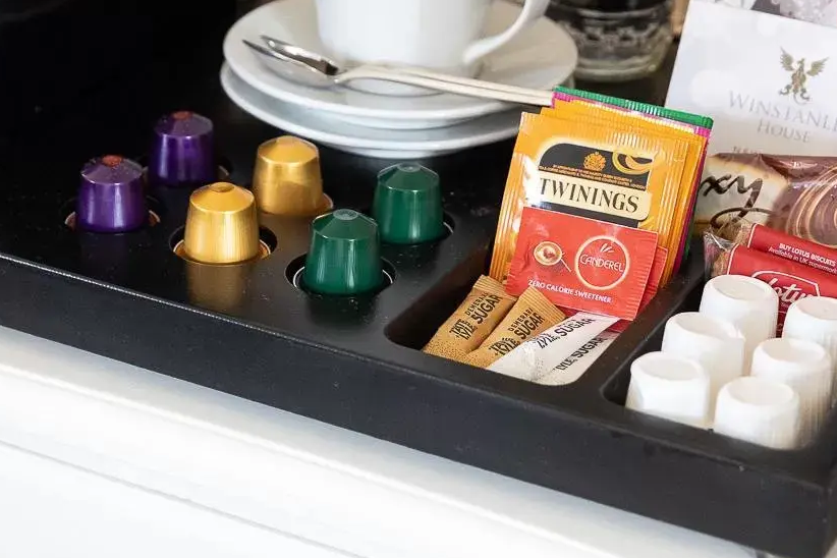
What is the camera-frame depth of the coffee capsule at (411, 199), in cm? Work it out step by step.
Opposite edges: (407, 162), (407, 245)
Real size parallel to the image plane ≈ 3.7 cm
Apparent size = 245 - 162 = 83 px
Focal length ≈ 1680 px
Distance from the camera = focal length · real size / apparent size = 1680 · 3.7 / 83 = 74.9 cm
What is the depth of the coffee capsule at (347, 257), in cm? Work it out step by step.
Opposite edges: (342, 208), (342, 296)
Real size parallel to the image plane ≈ 3.7 cm
Apparent size = 296 - 208 = 88 px
Distance from the camera = focal length · real size / apparent size = 1680 · 3.7 / 88 = 70.6 cm
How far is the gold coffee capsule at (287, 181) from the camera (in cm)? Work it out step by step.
Opposite edges: (290, 135), (290, 218)
Real size parallel to the image plane ≈ 3.8 cm
Apparent size = 218 - 135 = 83 px
Distance from the camera = focal length · real size / apparent size = 1680 · 3.8 / 83 = 76.9 cm
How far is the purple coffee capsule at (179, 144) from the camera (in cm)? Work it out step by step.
Opposite edges: (182, 110), (182, 186)
Real size parallel to the image plane ≈ 3.6 cm
Apparent size = 186 - 110 = 76 px
Distance from the camera = focal length · real size / apparent size = 1680 · 3.6 / 76 = 79.6 cm
